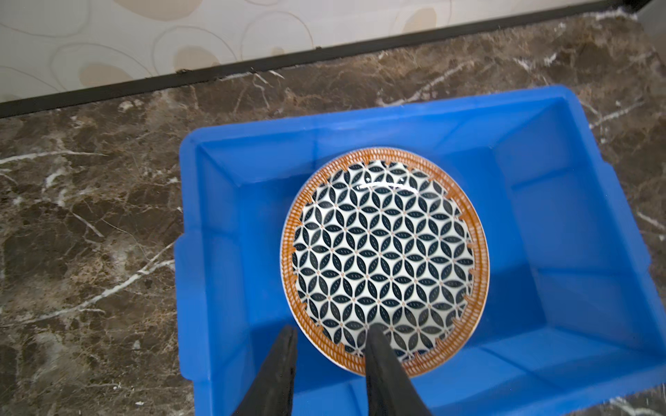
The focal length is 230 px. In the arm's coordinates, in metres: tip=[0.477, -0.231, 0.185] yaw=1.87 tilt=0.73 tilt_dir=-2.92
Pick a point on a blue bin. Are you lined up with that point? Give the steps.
Blue bin: pixel (565, 345)
Where the gripper would land, going straight down: (317, 303)
Error right in the picture ≈ 0.242 m
Error up in the picture ≈ -0.038 m
Picture right, in the arm's axes = (cos(yaw), sin(yaw)) = (cos(1.87), sin(1.87)) = (-0.295, 0.956)
Picture up, in the arm's axes = (-sin(yaw), cos(yaw)) = (-0.956, -0.295)
Move = error right * picture right + error up * picture up = 0.242 * (-0.295, 0.956) + (-0.038) * (-0.956, -0.295) = (-0.035, 0.243) m
New position = tip + move = (0.477, -0.231) + (-0.035, 0.243) = (0.442, 0.012) m
Distance to move = sqrt((-0.035)^2 + 0.243^2) = 0.246 m
Lined up (within 0.02 m)? 0.246 >= 0.02, so no
